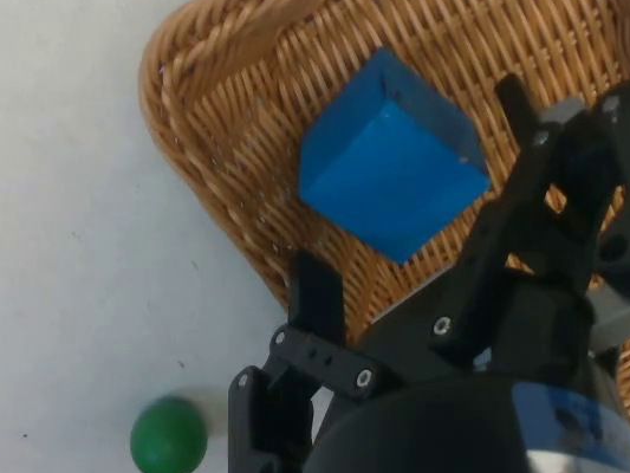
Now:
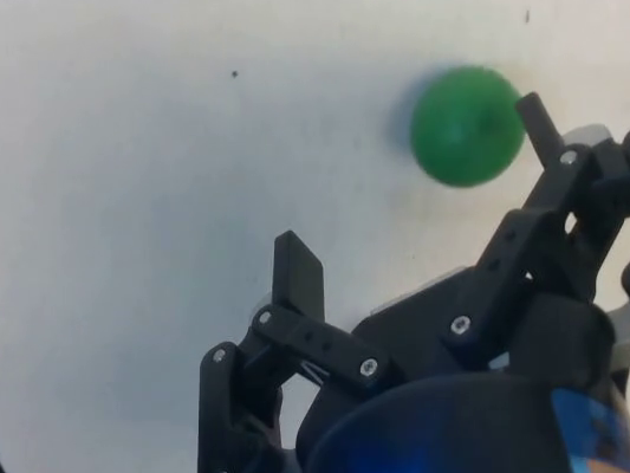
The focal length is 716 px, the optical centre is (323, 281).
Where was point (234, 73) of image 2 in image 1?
[25, 434]
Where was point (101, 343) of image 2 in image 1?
out of view
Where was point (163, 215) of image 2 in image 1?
out of view
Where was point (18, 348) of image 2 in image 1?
out of view
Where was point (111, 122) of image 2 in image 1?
out of view
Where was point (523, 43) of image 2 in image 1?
[189, 374]
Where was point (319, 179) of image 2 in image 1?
[114, 470]
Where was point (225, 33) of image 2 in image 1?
[7, 418]
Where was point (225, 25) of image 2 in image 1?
[4, 414]
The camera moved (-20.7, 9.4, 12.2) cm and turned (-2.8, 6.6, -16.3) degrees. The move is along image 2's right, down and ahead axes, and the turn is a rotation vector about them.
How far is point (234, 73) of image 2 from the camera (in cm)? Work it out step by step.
Match in image 1: (25, 434)
Lens distortion: small
Corrected for the turn = (25, 434) rotated by (2.8, -6.6, 16.3) degrees = (-102, 300)
Disparity in x = -102 - 234 = -336 px
Pixels from centre = -102 - 323 = -425 px
Depth = (focal length * move right - pixels from centre * move ahead) / disparity = (716 * (-20.7) - (-425) * 12.2) / (-336) = (-14821.2 - (-5185)) / (-336) = -9636.2 / (-336) = 28.7 cm
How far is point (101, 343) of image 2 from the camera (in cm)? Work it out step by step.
Match in image 1: out of view, so can't triangulate
Estimated depth ~ 39.5 cm
